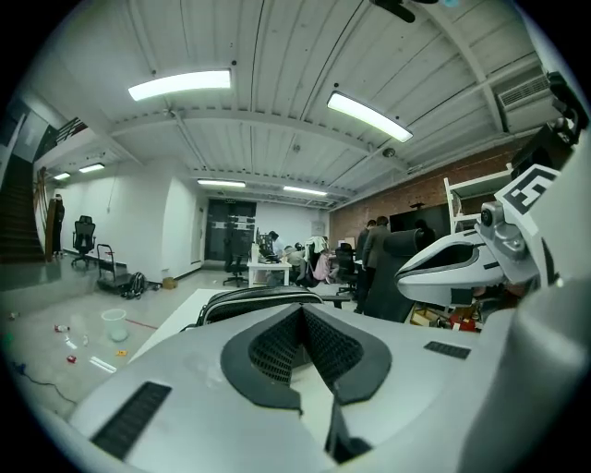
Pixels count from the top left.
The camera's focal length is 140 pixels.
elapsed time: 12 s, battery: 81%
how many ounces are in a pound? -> there are 16 ounces in a pound.
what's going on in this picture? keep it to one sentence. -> it's a fisheye view from a robot's gripper of a bright open workspace with people around desks, office chairs and a few things scattered on the floor.
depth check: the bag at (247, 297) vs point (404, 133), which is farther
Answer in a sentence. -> Checking the bag at (247, 297) against point (404, 133), the farther from the camera turns out to be point (404, 133).
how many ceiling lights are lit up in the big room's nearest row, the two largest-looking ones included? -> two
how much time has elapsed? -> 12 seconds have elapsed.
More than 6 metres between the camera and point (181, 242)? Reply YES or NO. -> NO
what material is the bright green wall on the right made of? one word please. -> brick, though it's brown rather than green.
